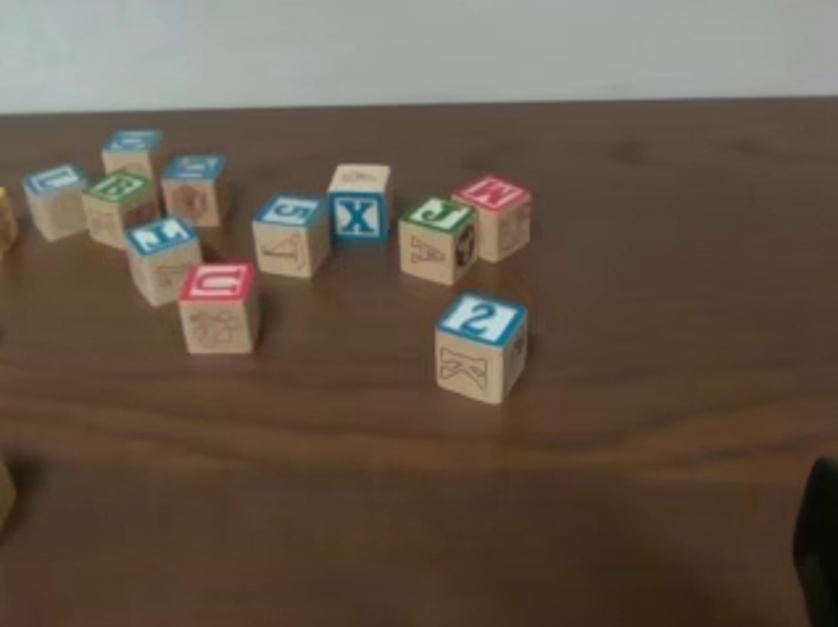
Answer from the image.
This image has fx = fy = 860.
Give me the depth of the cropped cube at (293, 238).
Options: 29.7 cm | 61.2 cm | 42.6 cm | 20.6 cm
42.6 cm
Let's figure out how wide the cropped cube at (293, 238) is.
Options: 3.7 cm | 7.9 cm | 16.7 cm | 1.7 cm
3.7 cm
